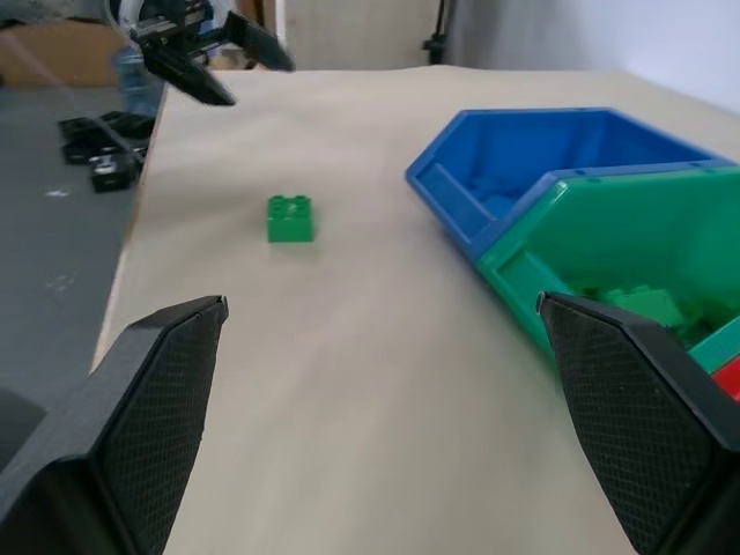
<question>How much jaw opening does the green block at pixel (x=289, y=220) require? Measure in inches.</question>
<answer>I'd put it at 1.2 inches.</answer>
<question>what depth is the green block at pixel (x=289, y=220) at
Measure in inches.</question>
<answer>The depth is 11.9 inches.</answer>
